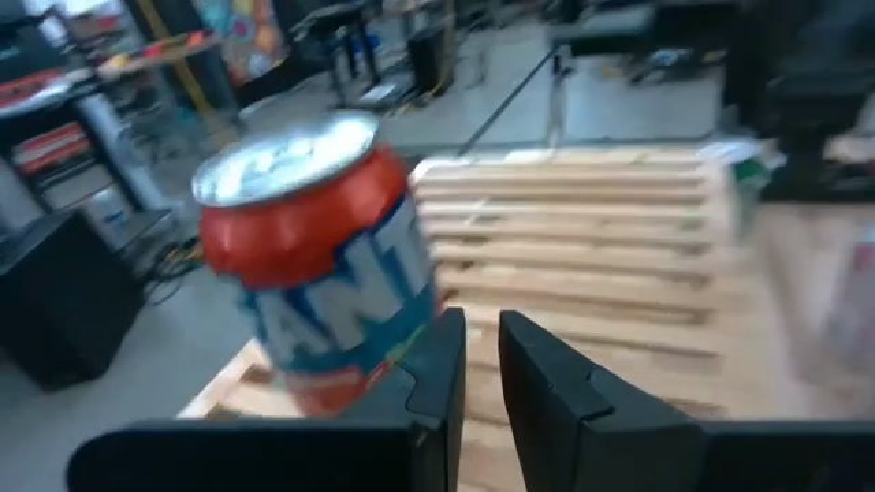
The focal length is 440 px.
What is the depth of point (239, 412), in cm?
20.9
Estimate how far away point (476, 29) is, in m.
5.457
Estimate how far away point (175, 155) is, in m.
3.790
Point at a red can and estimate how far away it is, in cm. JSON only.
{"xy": [311, 234], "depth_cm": 11.6}
